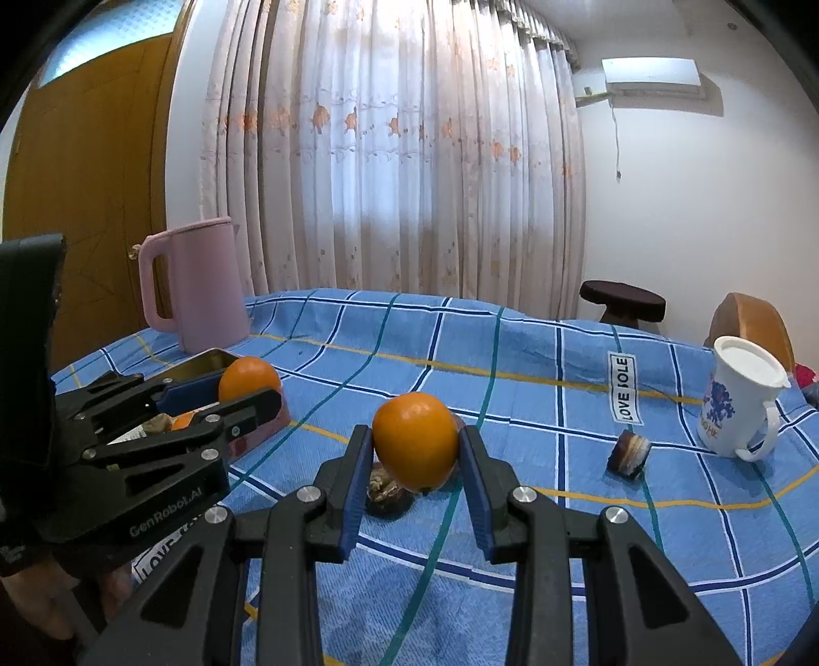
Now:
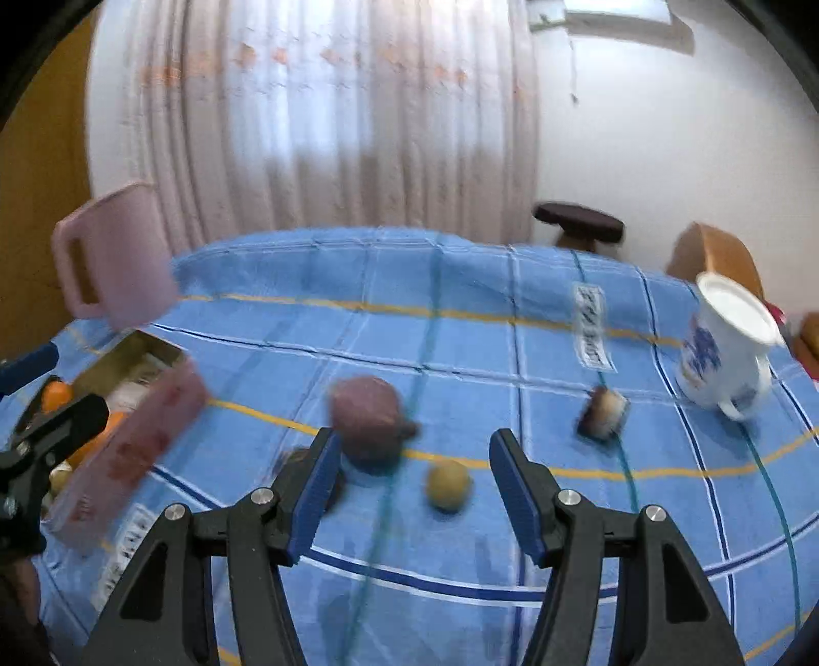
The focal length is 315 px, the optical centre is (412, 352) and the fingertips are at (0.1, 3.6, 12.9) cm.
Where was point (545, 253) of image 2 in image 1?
[588, 325]
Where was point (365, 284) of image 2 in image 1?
[432, 344]
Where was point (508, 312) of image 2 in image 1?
[554, 376]
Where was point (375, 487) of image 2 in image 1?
[440, 500]
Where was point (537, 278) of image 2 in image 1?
[579, 346]
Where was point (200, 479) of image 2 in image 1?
[280, 482]
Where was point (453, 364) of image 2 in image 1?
[508, 415]
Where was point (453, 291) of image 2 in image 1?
[509, 356]
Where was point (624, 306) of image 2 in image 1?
[654, 370]
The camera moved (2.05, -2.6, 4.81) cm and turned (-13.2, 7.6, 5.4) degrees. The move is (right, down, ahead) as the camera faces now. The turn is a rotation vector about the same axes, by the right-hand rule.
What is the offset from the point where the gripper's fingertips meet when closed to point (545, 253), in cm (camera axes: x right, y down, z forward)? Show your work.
In image 1: (588, 325)
Lens distortion: too large to triangulate
Depth ≈ 30.7 cm
Right of the camera ≈ 14.4 cm
Down from the camera ≈ -10.8 cm
From the fingertips = (right, down, depth) − fingertips = (14.4, -10.8, 30.7) − (0.1, 3.6, 12.9) = (14.3, -14.4, 17.8) cm
Between the fingers? no
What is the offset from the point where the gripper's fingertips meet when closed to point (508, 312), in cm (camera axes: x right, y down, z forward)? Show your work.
In image 1: (554, 376)
Lens distortion: too large to triangulate
Depth ≈ 29.5 cm
Right of the camera ≈ 9.2 cm
Down from the camera ≈ -3.9 cm
From the fingertips = (right, down, depth) − fingertips = (9.2, -3.9, 29.5) − (0.1, 3.6, 12.9) = (9.1, -7.5, 16.6) cm
Between the fingers? no
